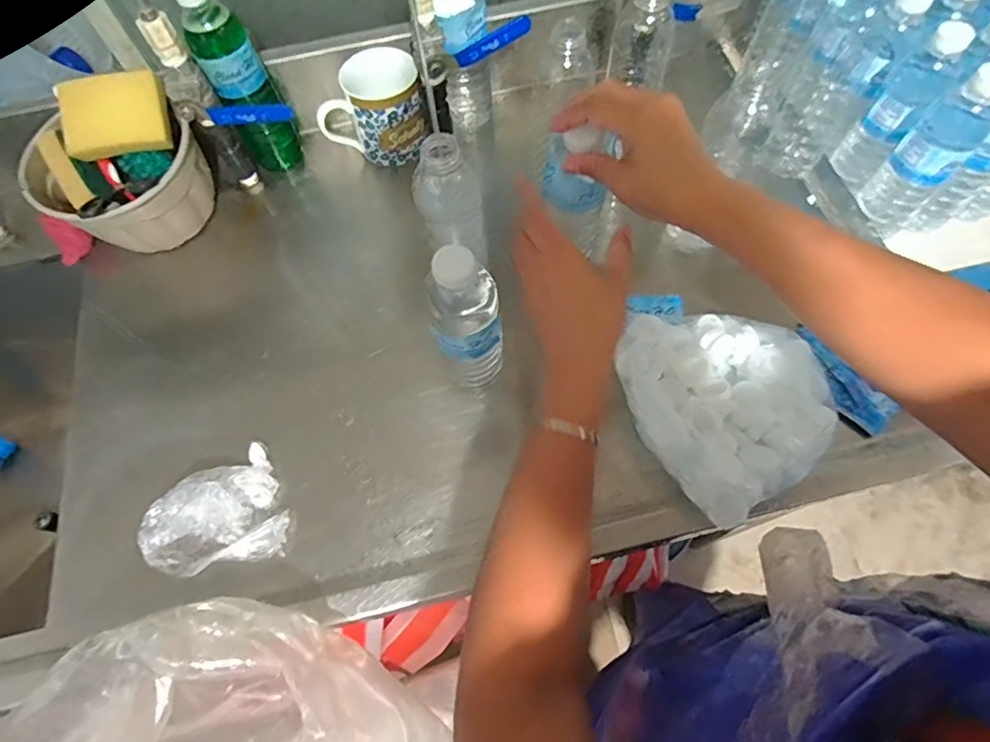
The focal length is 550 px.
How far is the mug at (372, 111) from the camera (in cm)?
64.4
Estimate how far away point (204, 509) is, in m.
0.484
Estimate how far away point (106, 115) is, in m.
0.562
